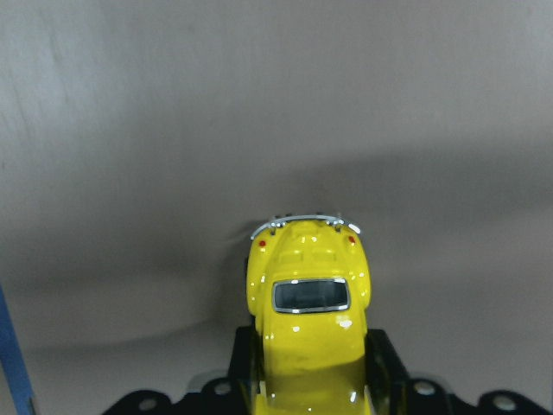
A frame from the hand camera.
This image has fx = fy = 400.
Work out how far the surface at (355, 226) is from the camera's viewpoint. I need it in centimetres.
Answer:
16.3 centimetres
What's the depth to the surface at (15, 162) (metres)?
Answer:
0.157 metres
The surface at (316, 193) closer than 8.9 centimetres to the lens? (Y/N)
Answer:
N
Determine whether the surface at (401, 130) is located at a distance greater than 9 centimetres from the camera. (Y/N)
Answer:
Y
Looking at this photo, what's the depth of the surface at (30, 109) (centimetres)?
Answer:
15.2 centimetres
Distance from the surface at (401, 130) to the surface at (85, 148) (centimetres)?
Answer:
12.3 centimetres
